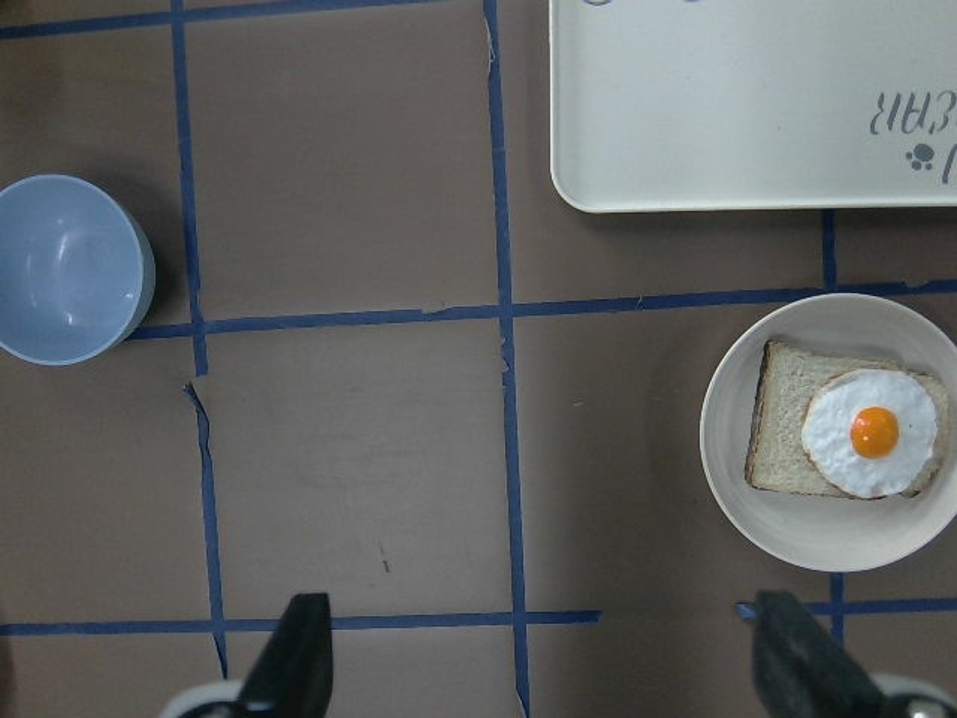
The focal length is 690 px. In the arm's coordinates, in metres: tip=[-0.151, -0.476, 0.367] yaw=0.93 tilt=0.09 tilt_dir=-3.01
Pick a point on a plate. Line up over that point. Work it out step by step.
Plate: pixel (812, 531)
Where the gripper would land: (528, 415)
Error right in the image ≈ 0.210 m
Error up in the image ≈ -0.086 m
Image right, in the arm's axes = (cos(yaw), sin(yaw)) = (cos(0.93), sin(0.93)) = (0.598, 0.802)
Image up, in the arm's axes = (-sin(yaw), cos(yaw)) = (-0.802, 0.598)
Move = error right × image right + error up × image up = 0.210 × (0.598, 0.802) + (-0.086) × (-0.802, 0.598) = (0.195, 0.117) m
New position = tip + move = (-0.151, -0.476) + (0.195, 0.117) = (0.044, -0.359) m
Distance to move = √(0.195² + 0.117²) = 0.227 m
Lined up to begin with (within 0.02 m)? 0.227 ≥ 0.02, so no
